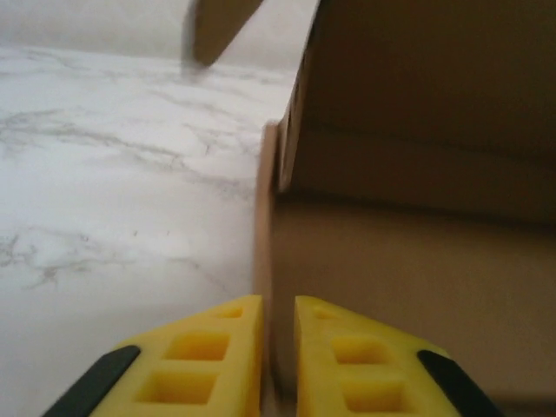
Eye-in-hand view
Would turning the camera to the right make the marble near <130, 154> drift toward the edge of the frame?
Yes.

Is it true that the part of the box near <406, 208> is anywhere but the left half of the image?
Yes.

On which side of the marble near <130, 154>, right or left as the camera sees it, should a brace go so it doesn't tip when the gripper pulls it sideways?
Right.

